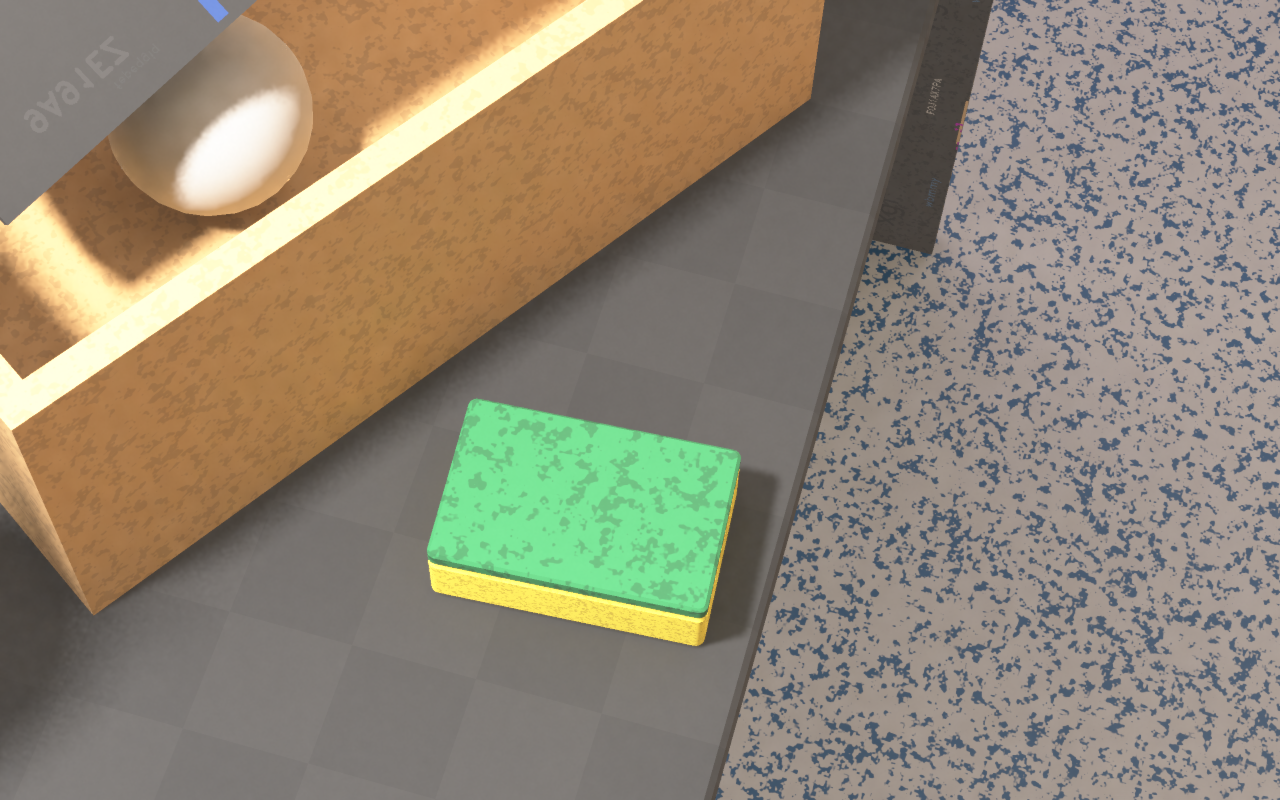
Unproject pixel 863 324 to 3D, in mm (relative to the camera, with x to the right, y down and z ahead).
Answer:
(172, -58, 1836)

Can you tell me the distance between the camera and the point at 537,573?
0.708 meters

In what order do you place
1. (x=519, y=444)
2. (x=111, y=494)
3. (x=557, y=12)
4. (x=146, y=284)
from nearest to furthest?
1. (x=111, y=494)
2. (x=519, y=444)
3. (x=146, y=284)
4. (x=557, y=12)

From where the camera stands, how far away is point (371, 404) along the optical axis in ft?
2.490

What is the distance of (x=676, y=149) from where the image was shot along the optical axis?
78.2 cm

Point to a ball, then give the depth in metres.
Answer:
(221, 126), 0.745 metres

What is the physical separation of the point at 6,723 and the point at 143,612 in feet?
0.170

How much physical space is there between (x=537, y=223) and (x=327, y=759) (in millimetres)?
178

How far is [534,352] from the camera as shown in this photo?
2.549 ft

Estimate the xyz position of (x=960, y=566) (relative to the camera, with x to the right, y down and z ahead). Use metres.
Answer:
(0.233, 0.121, 1.739)

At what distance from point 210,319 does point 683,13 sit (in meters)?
0.174

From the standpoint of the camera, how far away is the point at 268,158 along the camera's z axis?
75.8cm

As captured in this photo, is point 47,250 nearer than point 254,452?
No

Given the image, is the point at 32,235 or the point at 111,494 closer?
the point at 111,494

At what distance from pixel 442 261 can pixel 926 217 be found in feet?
3.746

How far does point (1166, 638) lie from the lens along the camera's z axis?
1715mm

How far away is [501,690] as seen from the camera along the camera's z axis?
0.720 metres

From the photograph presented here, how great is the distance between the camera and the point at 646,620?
2.353ft
